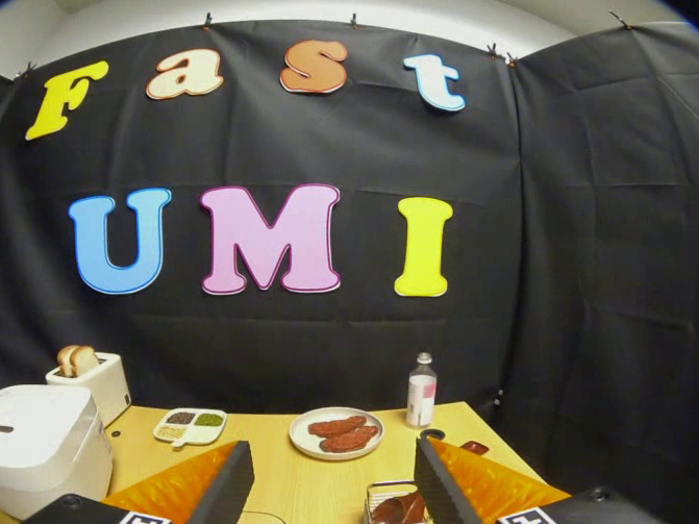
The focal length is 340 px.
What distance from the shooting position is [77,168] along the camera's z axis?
0.706m

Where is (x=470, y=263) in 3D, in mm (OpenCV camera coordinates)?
(371, -3, 980)

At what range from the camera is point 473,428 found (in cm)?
63.2

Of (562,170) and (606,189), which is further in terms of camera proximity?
(562,170)

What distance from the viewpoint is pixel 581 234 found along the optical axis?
2.652 feet

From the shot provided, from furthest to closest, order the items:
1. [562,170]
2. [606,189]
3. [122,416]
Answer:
1. [562,170]
2. [606,189]
3. [122,416]

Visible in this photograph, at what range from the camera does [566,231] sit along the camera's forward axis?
87.0 centimetres

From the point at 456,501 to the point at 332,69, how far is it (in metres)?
1.124

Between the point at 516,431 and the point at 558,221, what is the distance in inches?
31.46

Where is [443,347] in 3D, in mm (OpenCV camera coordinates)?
(286, 285, 947)

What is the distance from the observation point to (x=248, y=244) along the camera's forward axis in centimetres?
82.0

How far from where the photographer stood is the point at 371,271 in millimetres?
901

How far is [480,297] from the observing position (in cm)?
98.6

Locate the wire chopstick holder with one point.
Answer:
(393, 519)

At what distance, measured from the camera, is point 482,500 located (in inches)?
2.89

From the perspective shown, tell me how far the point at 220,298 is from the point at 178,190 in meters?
0.348

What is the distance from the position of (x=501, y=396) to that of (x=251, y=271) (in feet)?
3.163

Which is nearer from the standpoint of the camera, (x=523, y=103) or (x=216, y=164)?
(x=216, y=164)
